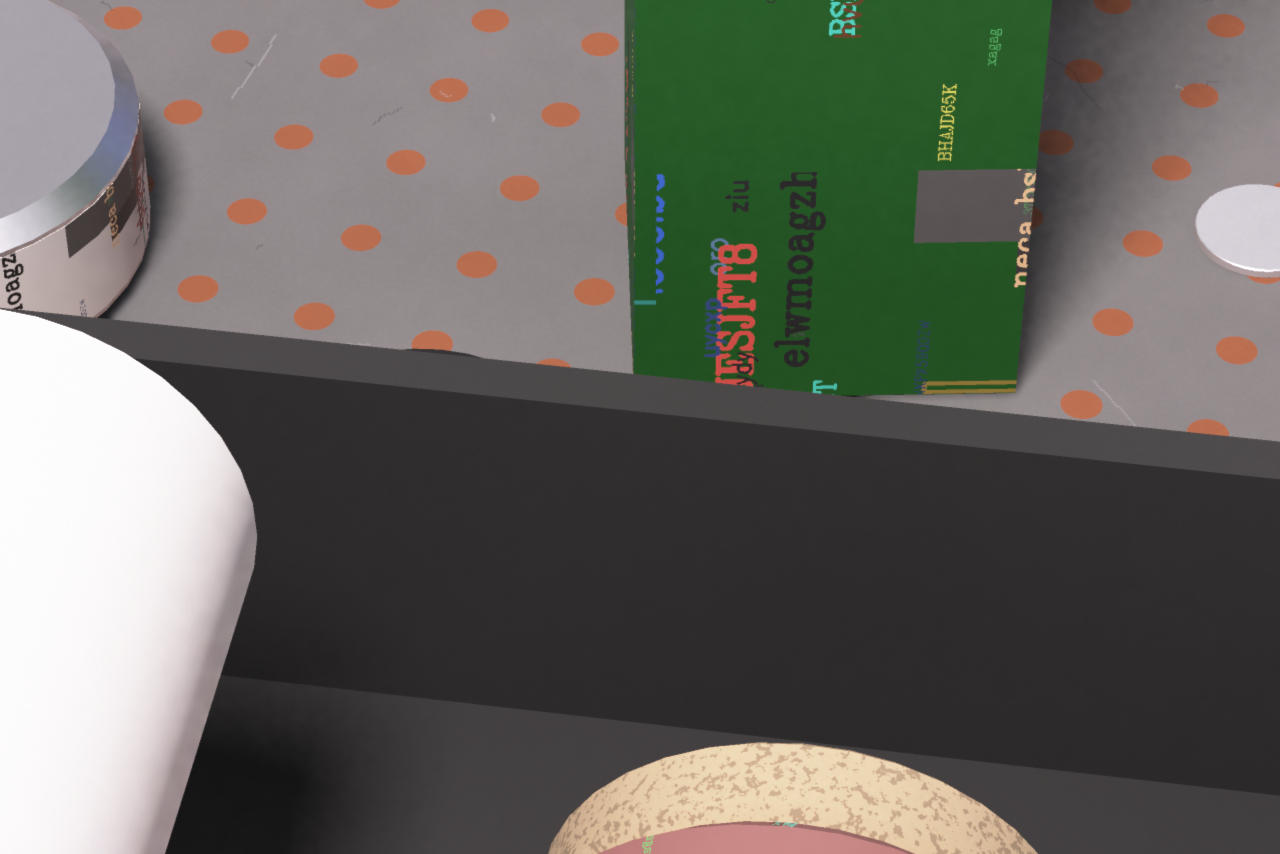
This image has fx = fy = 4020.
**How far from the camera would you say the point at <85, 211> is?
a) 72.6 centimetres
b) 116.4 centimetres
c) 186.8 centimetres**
a) 72.6 centimetres

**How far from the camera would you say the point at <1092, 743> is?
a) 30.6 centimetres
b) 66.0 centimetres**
b) 66.0 centimetres

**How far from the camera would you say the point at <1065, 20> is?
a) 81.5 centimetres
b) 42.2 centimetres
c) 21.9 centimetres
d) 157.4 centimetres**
a) 81.5 centimetres

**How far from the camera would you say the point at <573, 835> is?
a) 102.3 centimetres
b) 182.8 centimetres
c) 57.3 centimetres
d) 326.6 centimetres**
c) 57.3 centimetres

